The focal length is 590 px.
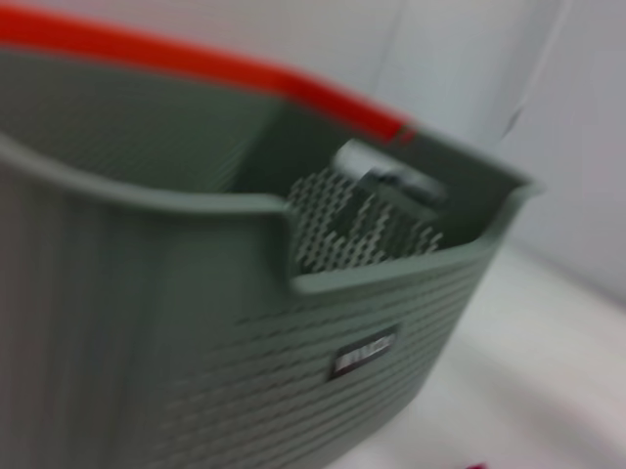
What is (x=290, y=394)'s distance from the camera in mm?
271

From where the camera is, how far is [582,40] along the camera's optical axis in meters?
0.88

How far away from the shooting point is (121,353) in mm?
190

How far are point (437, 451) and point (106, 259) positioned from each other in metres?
0.31

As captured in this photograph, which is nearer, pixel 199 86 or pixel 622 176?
pixel 199 86

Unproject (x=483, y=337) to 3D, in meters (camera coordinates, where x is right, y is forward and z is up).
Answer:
(0.181, 0.611, -0.102)

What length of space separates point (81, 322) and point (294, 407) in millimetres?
131

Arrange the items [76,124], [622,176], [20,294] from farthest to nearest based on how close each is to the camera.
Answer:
[622,176] > [76,124] > [20,294]

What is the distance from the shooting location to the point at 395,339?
1.087 feet

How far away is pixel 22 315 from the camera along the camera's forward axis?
18.3 centimetres

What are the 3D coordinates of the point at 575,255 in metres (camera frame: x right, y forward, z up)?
(0.410, 0.914, -0.027)

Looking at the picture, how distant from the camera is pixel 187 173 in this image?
493mm

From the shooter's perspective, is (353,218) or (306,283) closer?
(306,283)

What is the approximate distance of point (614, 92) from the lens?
0.86 meters

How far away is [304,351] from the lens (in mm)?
260

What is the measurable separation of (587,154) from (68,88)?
75.7 centimetres

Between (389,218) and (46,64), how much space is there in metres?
0.27

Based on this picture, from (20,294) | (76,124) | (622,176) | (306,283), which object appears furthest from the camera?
(622,176)

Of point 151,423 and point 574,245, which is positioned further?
point 574,245

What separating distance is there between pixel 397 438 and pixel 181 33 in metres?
0.34

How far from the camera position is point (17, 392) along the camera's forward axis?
0.19m

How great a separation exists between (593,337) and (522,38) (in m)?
0.42

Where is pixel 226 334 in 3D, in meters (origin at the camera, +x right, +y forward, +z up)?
(-0.029, 0.216, -0.035)
